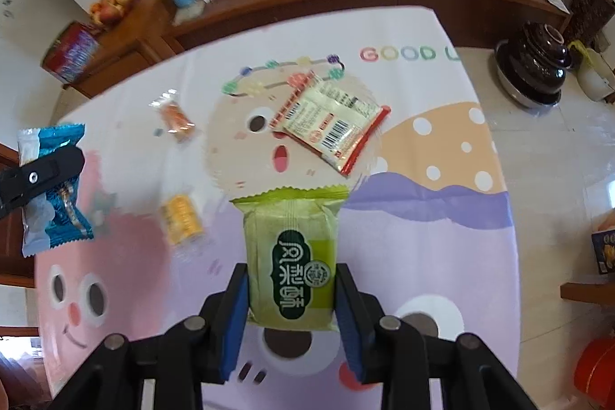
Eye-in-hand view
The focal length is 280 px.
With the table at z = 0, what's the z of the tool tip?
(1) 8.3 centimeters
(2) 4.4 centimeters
1
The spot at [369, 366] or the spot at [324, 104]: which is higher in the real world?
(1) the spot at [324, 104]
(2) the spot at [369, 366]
2
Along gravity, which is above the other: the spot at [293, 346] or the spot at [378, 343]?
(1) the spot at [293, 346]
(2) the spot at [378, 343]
2
